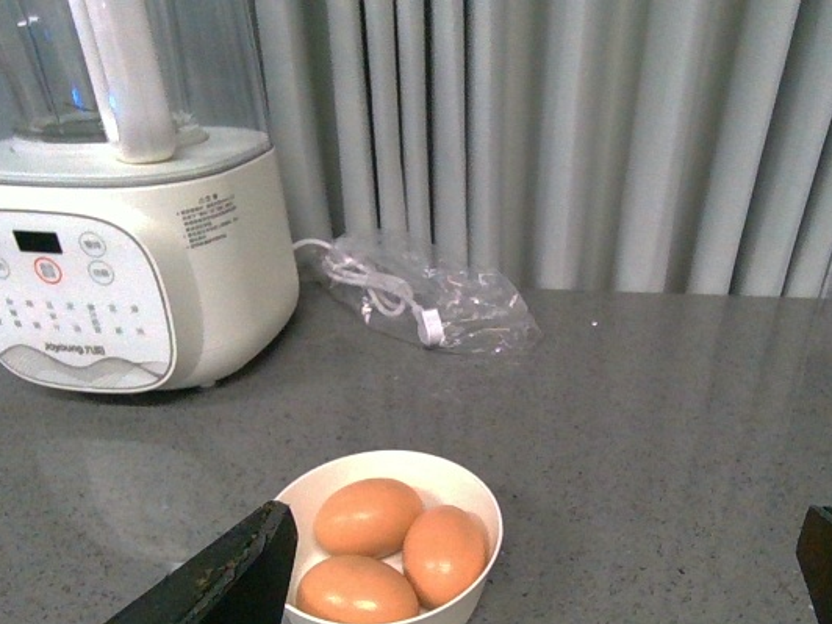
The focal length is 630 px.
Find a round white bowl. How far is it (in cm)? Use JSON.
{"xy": [441, 480], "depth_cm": 35.1}
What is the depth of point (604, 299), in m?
0.680
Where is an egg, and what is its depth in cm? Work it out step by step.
Pixel: (365, 520)
Opposite edges: (319, 513), (414, 520)
Apparent span = sqrt((414 - 319)**2 + (520 - 513)**2) = 95 px
True span ~ 5.0 cm
Depth = focal length * true span / apparent span = 630 * 5.0 / 95 = 33.2 cm
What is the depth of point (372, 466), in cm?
35.4
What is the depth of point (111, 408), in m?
0.474
